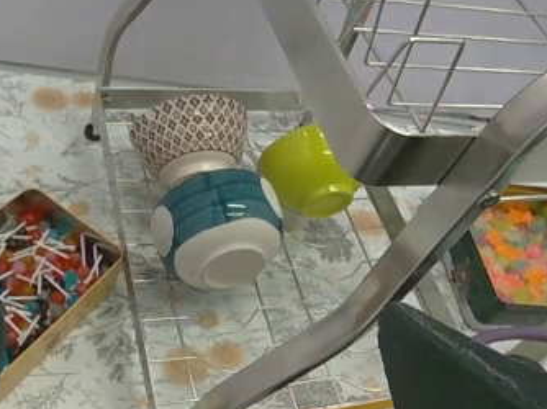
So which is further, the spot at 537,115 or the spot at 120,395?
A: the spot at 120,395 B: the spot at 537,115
A
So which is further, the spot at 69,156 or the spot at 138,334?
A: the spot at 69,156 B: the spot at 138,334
A
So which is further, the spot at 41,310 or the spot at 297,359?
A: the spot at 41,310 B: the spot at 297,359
A
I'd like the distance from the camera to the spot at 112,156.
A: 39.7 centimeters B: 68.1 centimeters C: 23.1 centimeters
B
